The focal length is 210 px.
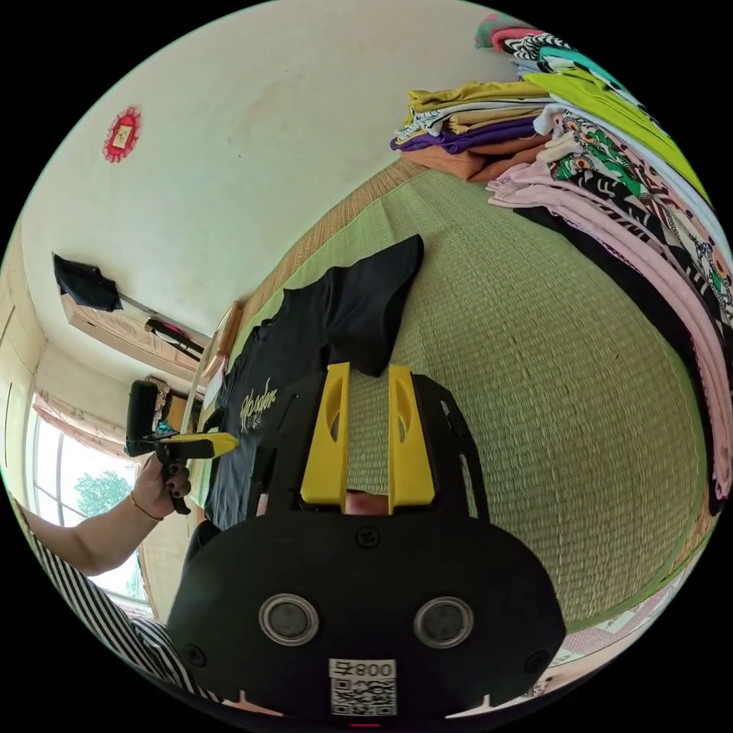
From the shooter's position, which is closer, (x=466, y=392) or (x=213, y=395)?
(x=466, y=392)

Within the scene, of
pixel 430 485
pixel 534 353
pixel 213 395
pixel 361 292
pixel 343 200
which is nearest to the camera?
pixel 430 485

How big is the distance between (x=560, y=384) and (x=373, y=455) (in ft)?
0.68

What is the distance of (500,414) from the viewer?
0.557ft

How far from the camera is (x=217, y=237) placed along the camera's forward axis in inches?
30.87

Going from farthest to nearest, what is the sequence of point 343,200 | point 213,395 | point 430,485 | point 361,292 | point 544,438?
point 213,395 → point 343,200 → point 361,292 → point 544,438 → point 430,485

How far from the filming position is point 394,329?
28.6 cm

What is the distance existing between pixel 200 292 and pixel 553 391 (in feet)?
5.30

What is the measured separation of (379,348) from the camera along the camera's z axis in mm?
285

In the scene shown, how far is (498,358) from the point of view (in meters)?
0.19

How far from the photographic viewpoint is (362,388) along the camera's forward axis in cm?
29.7

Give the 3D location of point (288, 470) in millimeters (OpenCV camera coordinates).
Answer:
(-27, 33, 65)

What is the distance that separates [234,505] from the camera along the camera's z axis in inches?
16.77

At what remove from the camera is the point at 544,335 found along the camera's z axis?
162mm

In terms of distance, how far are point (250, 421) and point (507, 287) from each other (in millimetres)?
624

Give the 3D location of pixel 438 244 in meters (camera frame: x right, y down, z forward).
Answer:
(0.109, -0.200, 0.296)

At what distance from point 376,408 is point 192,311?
1.64 metres

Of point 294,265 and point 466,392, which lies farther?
point 294,265

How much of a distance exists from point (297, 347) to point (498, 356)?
0.40m

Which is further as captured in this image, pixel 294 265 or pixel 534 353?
pixel 294 265

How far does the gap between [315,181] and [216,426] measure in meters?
1.10

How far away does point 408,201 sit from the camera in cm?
40.4

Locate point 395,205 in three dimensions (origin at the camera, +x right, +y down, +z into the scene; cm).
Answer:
(6.2, -40.8, 43.3)
